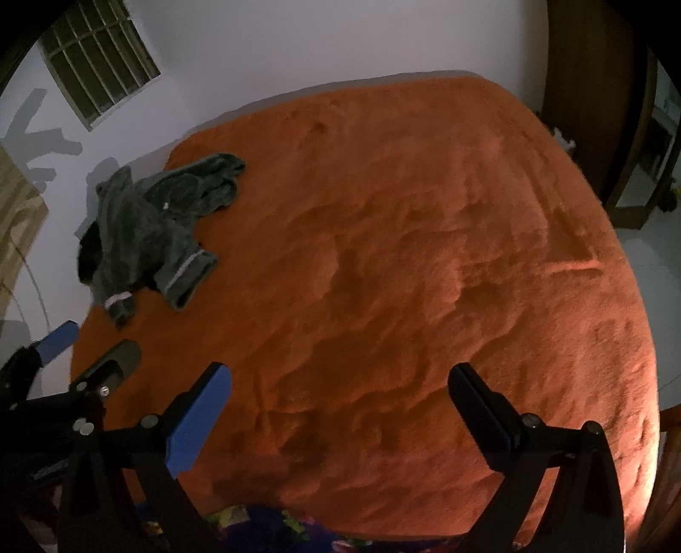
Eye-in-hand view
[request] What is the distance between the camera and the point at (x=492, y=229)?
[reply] That's 38.0 centimetres.
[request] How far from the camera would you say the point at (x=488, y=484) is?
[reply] About 21.5 centimetres from the camera.
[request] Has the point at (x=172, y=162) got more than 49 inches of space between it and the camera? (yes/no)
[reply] no
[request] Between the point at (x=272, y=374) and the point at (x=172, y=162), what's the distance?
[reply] That's roughly 101.0 centimetres.
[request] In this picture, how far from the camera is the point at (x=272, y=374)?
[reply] Maybe 36.5 centimetres.
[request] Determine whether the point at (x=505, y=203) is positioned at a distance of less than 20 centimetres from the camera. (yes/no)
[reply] no
